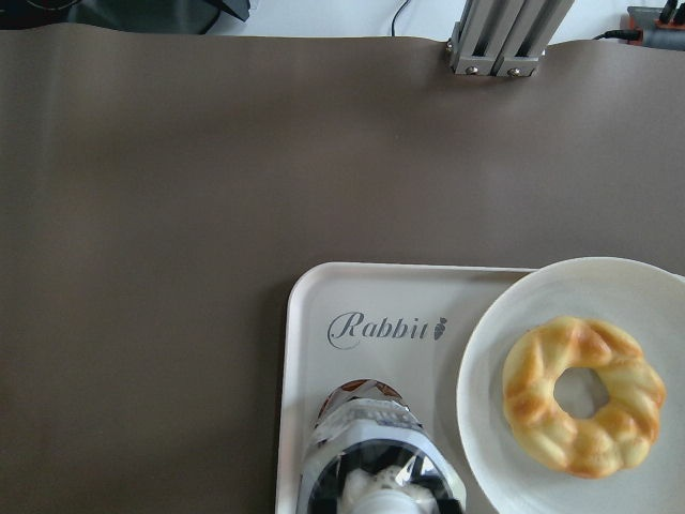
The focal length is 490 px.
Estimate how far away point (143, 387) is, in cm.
36.4
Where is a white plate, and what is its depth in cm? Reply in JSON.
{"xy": [634, 295], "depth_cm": 34.8}
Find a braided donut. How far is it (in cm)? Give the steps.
Position in the image: (595, 447)
Endpoints: (504, 382), (658, 411)
Size in the image = sqrt((658 - 504)**2 + (411 - 382)**2) = 157 px
True size ~ 9.7 cm
Distance from the camera = focal length * true size / size in the image = 490 * 9.7 / 157 = 30.3 cm
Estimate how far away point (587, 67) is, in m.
0.399
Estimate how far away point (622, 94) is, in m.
0.394
